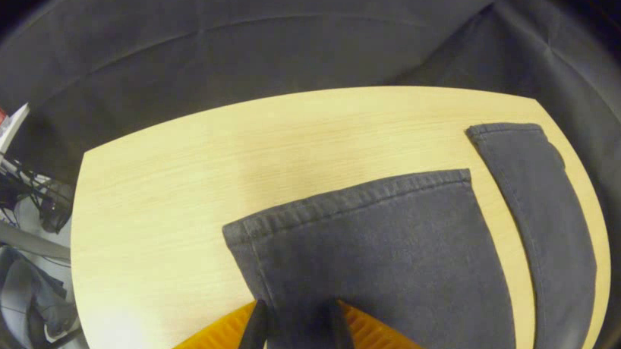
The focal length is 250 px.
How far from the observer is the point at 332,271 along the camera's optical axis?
155 mm

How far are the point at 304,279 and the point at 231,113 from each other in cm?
18.8

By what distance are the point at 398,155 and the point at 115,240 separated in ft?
0.897

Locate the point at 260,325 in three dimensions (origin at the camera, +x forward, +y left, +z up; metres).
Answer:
(0.102, 0.026, -0.089)

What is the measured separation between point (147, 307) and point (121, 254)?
0.059 m

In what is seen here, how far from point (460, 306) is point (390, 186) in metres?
0.134

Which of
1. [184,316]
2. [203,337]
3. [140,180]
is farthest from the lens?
[140,180]

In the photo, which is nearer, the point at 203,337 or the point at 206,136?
the point at 203,337

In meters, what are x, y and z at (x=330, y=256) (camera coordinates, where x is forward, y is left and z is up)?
(0.161, -0.015, -0.065)

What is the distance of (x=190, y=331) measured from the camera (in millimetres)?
130

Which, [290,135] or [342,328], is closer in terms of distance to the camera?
[342,328]

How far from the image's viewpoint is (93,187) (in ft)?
0.607

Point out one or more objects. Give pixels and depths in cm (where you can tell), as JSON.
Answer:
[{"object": "light wooden table", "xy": [155, 218], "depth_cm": 17.4}, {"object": "chair", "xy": [33, 301]}]

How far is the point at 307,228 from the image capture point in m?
0.172

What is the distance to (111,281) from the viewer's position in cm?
14.1

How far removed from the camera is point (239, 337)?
0.277 ft

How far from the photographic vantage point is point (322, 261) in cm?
15.9

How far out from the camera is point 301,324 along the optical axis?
133mm
